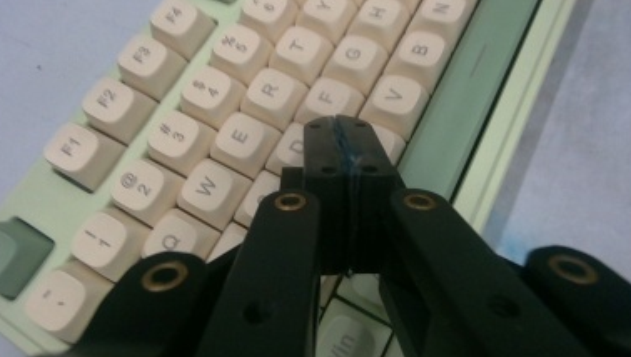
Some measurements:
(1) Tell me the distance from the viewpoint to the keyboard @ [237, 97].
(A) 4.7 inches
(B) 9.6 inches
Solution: A
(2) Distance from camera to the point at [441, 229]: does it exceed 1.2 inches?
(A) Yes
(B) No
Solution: A
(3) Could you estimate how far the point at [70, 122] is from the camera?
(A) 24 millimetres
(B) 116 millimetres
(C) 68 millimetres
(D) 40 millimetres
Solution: B
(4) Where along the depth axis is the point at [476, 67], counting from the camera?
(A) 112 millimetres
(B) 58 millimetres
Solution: A
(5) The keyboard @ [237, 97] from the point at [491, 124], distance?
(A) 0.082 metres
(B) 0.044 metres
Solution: A
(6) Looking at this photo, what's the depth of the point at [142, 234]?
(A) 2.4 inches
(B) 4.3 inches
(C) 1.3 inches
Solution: B
